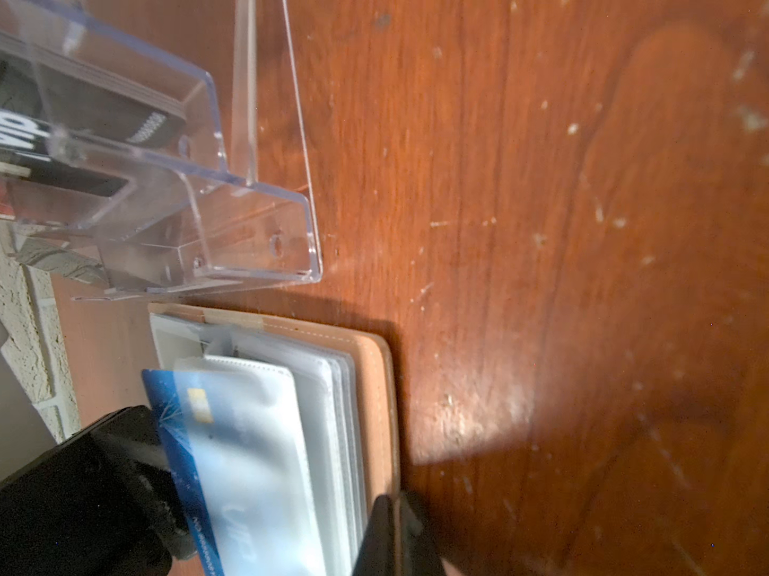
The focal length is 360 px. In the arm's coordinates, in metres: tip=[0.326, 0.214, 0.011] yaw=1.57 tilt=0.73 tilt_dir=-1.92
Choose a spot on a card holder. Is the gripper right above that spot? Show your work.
Card holder: at (379, 379)
Spot straight below the gripper: (404, 501)
Error right in the image ≈ -0.006 m
Error up in the image ≈ 0.033 m
Image right, in the arm's axes = (cos(yaw), sin(yaw)) = (cos(1.57), sin(1.57)) = (0.001, 1.000)
Image up, in the arm's axes = (-sin(yaw), cos(yaw)) = (-1.000, 0.001)
Move = error right × image right + error up × image up = -0.006 × (0.001, 1.000) + 0.033 × (-1.000, 0.001) = (-0.033, -0.006) m
New position = tip + move = (0.326, 0.214) + (-0.033, -0.006) = (0.293, 0.208) m
Distance to move = √((-0.033)² + (-0.006)²) = 0.034 m
Lined up (within 0.02 m)? 0.034 ≥ 0.02, so no
